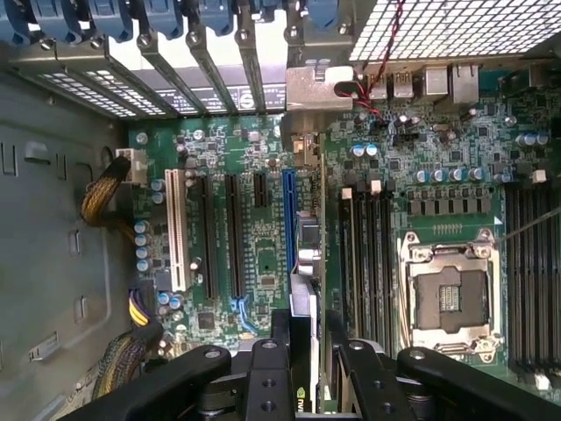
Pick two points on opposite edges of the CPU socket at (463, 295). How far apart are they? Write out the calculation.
True span: about 7.6 cm
Edge pixels: (400, 297), (500, 295)
Apparent span = sqrt((500 - 400)^2 + (297 - 295)^2) = 100 px
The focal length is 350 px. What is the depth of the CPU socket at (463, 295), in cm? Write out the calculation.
Distance from the camera = focal length * true span / apparent span = 350 * 7.6 / 100 = 26.6 cm
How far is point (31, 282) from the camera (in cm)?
16.1
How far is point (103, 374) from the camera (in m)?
0.18
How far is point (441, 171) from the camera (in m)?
0.24
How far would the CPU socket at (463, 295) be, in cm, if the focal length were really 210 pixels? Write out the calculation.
Distance from the camera = focal length * true span / apparent span = 210 * 7.6 / 100 = 16.0 cm
